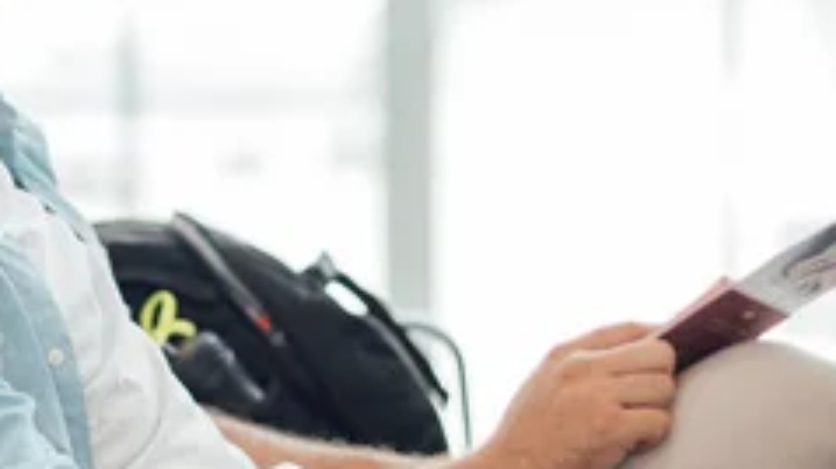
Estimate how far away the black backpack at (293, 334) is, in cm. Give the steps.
Edge pixels: (96, 225), (446, 450)
Real size: about 45.8 cm
Size in pixels = sqrt((446 - 96)^2 + (450 - 225)^2) = 416 px
Focal length: about 2420 px
Distance = focal length * real size / size in pixels = 2420 * 45.8 / 416 = 266.4 cm
